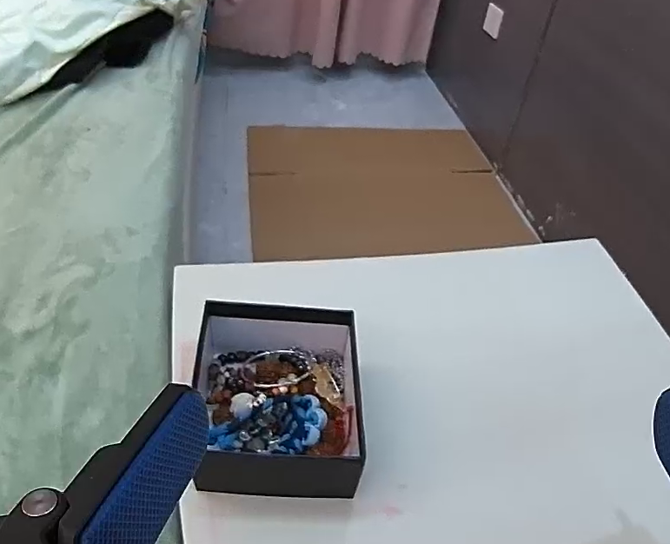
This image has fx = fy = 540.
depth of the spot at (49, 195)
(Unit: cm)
51.1 cm

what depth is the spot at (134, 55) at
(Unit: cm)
74.3 cm

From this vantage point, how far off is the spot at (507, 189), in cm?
137.1 cm

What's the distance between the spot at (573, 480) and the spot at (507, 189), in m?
1.138 m

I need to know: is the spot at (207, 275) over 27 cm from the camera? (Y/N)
Y

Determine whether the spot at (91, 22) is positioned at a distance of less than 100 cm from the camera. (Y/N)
Y

